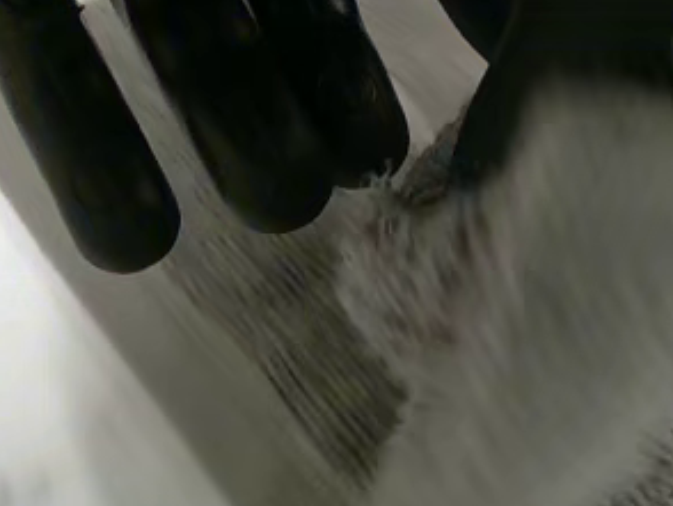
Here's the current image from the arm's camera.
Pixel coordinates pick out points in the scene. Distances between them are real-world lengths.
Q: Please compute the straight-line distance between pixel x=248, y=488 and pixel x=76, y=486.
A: Around 1.5 inches
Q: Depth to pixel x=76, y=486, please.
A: Around 7.8 inches
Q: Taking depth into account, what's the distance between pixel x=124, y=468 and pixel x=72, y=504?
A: Around 0.5 inches
